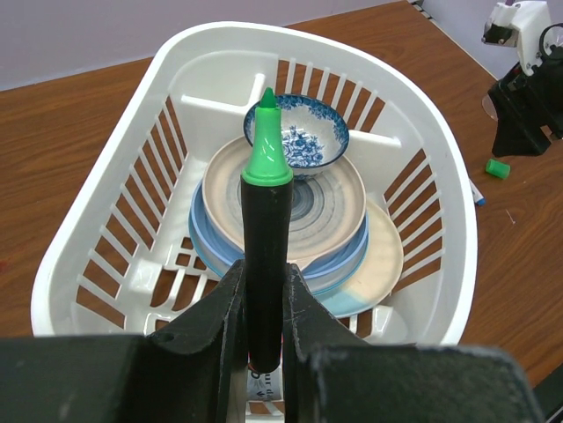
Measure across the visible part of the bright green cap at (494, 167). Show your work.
Physical size ≈ 3.6 cm
Edges: (486, 165), (509, 173)
Size in the image = sqrt((509 - 486)^2 + (173 - 165)^2) = 24 px
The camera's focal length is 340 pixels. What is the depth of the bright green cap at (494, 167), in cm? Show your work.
Distance from the camera = focal length * physical size / size in the image = 340 * 3.6 / 24 = 51.0 cm
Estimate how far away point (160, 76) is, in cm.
35.0
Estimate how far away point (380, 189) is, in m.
0.46
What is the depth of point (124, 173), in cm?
31.0
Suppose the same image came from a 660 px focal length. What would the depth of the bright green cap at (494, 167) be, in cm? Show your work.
Distance from the camera = focal length * physical size / size in the image = 660 * 3.6 / 24 = 99.0 cm
